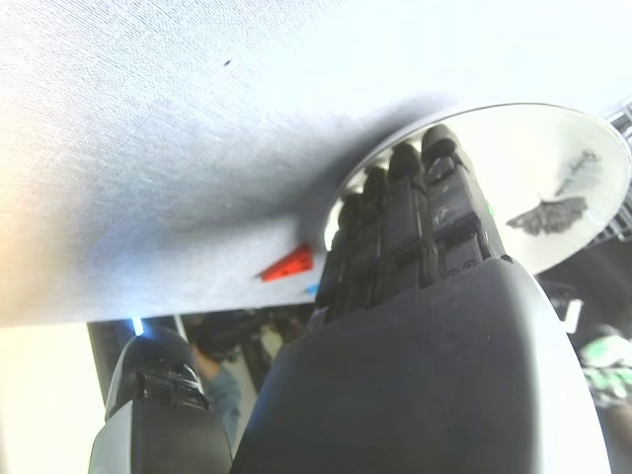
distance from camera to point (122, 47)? 8 cm
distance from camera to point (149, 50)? 8 cm
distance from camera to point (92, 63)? 8 cm
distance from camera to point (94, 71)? 8 cm
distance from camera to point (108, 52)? 8 cm
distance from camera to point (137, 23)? 8 cm
